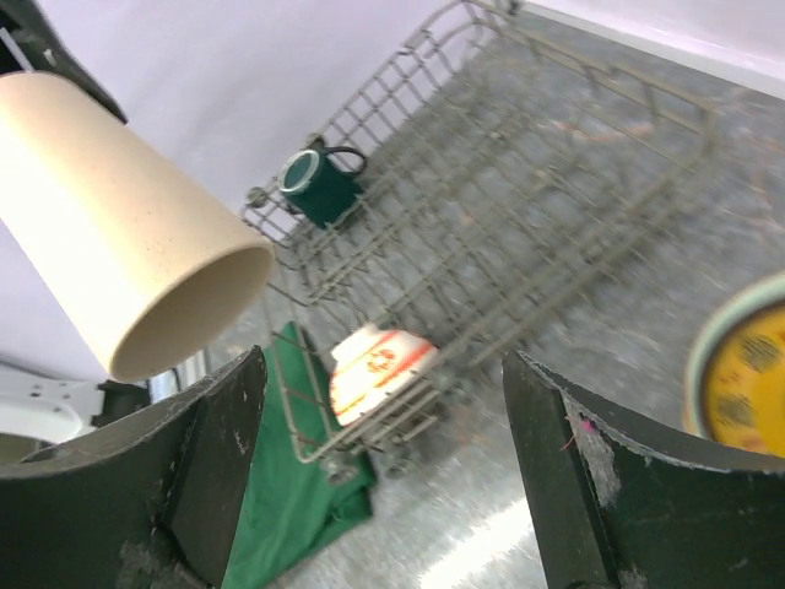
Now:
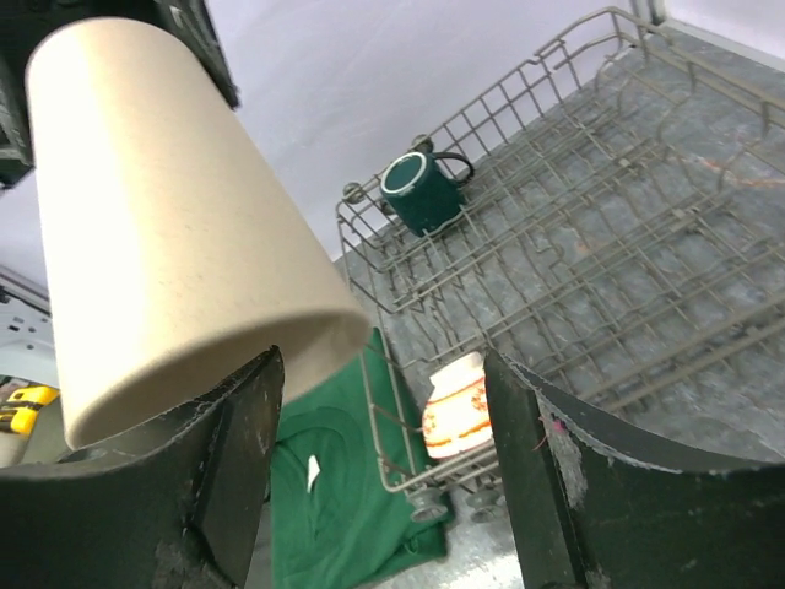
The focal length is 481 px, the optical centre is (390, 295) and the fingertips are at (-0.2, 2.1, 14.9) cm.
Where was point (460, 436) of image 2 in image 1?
[359, 399]
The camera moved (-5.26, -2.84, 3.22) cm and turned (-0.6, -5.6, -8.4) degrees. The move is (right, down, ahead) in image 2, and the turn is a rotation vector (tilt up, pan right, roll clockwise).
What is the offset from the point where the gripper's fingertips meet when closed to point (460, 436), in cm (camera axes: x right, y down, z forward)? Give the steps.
In image 1: (359, 399)
Lens distortion: small
With the camera's turn undone = (359, 399) rotated by (0.6, 5.6, 8.4) degrees = (391, 391)
Disparity in x = 391 - 460 = -69 px
Pixels from centre = 391 - 390 = 1 px
Depth = (focal length * move right - pixels from centre * move ahead) / disparity = (481 * (-5.26) - 1 * 3.22) / (-69) = (-2530.06 - 3.22) / (-69) = -2533.28 / (-69) = 36.7 cm
Right of the camera = (x - centre x) * depth / focal length = (460 - 390) * 36.7 / 481 = 5.3 cm
Down from the camera = (y - centre y) * depth / focal length = (436 - 295) * 36.7 / 481 = 10.8 cm
Offset = (right, down, depth) - fingertips = (5.3, 10.8, 36.7) - (-0.2, 2.1, 14.9) = (5.5, 8.7, 21.8) cm
Is that point where the fingertips would close? no
